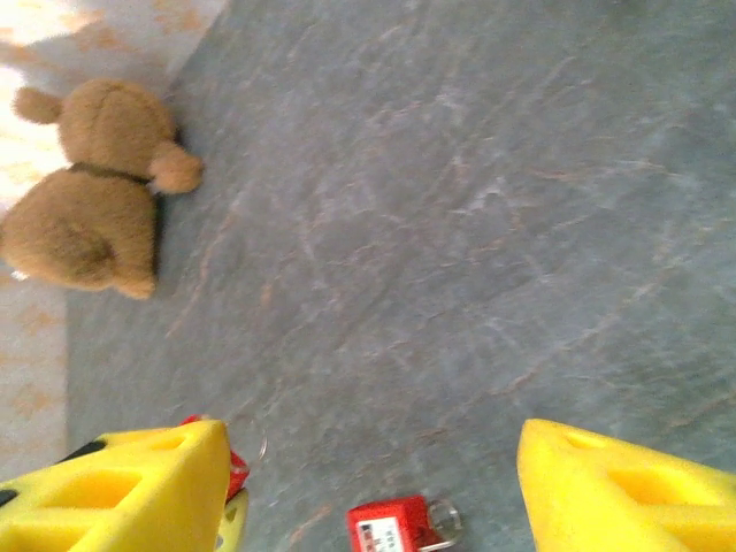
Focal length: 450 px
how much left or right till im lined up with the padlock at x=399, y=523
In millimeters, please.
right by 14 millimeters
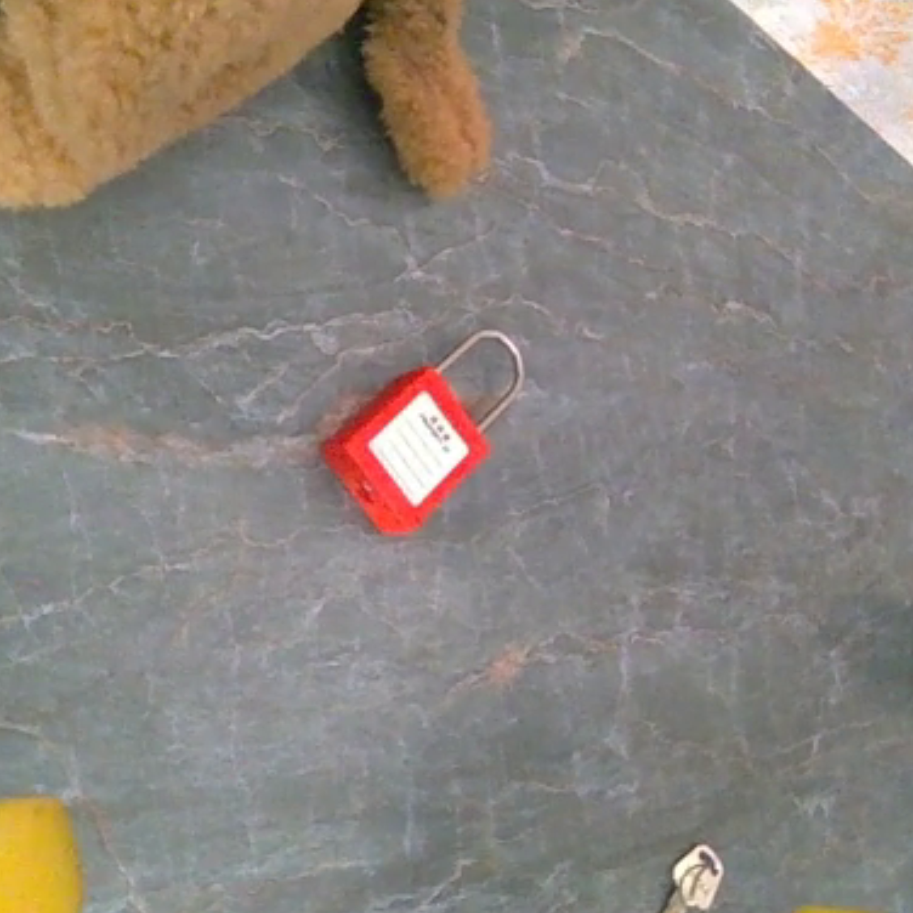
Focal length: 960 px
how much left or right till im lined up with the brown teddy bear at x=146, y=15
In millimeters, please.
left by 72 millimeters
